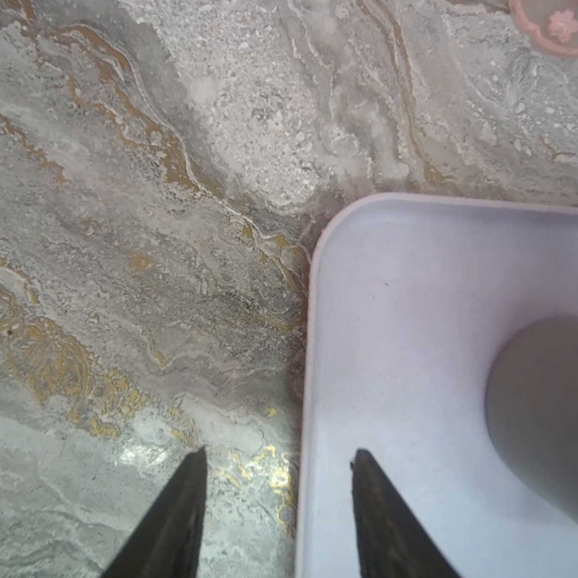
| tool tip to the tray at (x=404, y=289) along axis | 0.07 m. |
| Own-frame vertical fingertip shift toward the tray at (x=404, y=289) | Up. |
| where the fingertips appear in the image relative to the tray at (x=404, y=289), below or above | Below. |
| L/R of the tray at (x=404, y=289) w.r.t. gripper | Right. |
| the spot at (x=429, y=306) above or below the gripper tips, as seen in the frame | Above. |
